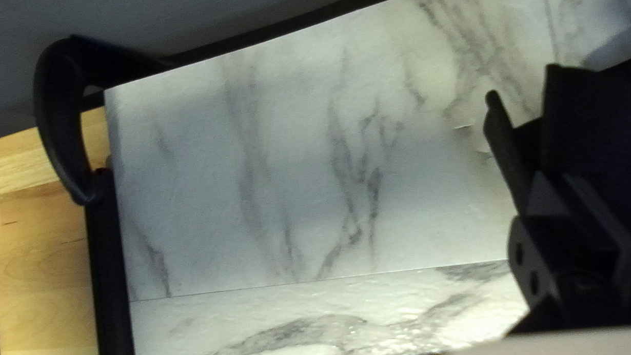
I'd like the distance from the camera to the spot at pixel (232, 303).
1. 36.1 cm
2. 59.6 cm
1.
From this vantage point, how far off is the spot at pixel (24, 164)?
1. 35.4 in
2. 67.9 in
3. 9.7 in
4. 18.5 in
4.
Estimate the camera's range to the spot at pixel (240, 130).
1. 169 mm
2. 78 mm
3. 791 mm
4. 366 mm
4.
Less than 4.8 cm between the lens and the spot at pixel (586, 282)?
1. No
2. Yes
1.
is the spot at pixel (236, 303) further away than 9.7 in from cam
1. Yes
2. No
1.
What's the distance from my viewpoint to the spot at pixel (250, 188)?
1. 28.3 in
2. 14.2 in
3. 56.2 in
2.
